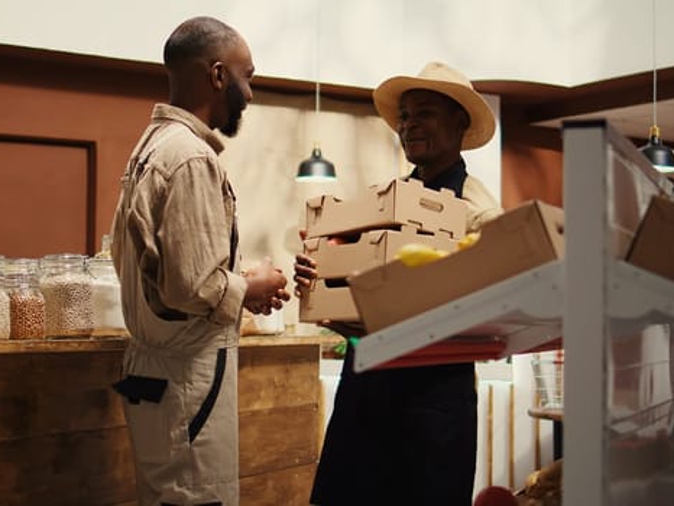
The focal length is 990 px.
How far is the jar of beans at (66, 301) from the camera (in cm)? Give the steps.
Endpoints: (63, 253), (70, 337)
Real size ≈ 22.5 cm
Size in pixels = √((70 - 63)² + (337 - 253)²) = 84 px
Distance = focal length · real size / size in pixels = 990 · 22.5 / 84 = 265.2 cm
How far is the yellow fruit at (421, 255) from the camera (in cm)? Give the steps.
Endpoints: (396, 255), (447, 255)
Real size ≈ 7.1 cm
Size in pixels = 447 - 396 = 51 px
Distance = focal length · real size / size in pixels = 990 · 7.1 / 51 = 137.8 cm
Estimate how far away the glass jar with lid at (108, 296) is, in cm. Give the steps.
Endpoints: (103, 257), (109, 336)
Real size ≈ 21.7 cm
Size in pixels = √((109 - 103)² + (336 - 257)²) = 79 px
Distance = focal length · real size / size in pixels = 990 · 21.7 / 79 = 271.9 cm
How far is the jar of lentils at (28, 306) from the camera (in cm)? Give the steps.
Endpoints: (25, 273), (28, 339)
Real size ≈ 17.1 cm
Size in pixels = √((28 - 25)² + (339 - 273)²) = 66 px
Distance = focal length · real size / size in pixels = 990 · 17.1 / 66 = 256.5 cm
